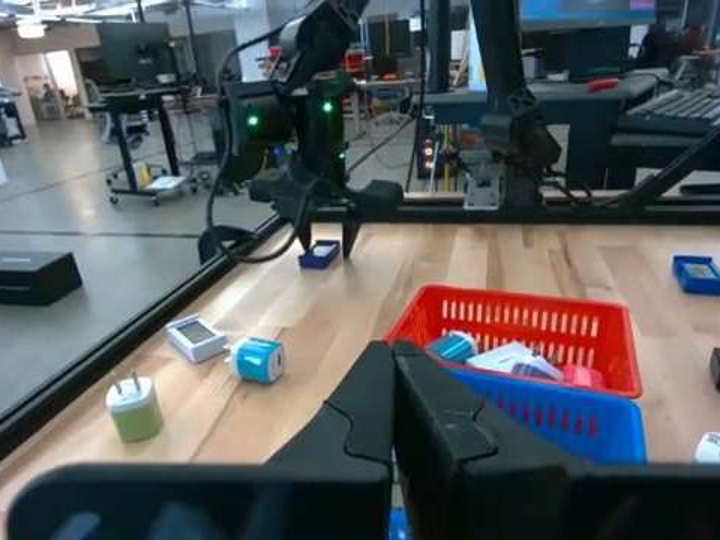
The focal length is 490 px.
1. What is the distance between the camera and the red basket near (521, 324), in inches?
15.0 inches
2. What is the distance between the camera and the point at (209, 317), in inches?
19.8 inches
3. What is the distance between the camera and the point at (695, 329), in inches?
16.6 inches
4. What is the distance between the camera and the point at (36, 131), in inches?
215.3 inches
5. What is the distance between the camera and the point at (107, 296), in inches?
100.5 inches
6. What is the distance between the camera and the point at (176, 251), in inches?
122.8 inches
